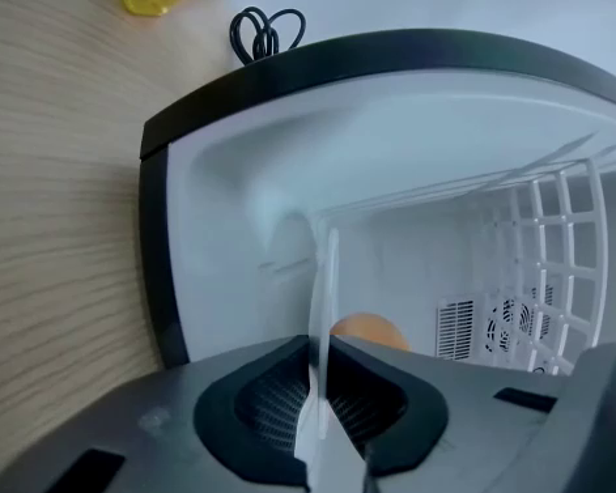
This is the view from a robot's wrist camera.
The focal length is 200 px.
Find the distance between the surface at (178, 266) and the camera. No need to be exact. 0.06 m
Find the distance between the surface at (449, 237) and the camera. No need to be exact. 0.21 m
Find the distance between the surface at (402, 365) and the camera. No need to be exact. 0.07 m
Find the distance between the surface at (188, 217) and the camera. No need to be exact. 0.06 m
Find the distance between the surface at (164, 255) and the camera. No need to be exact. 0.06 m
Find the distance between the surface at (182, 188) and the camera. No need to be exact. 0.06 m
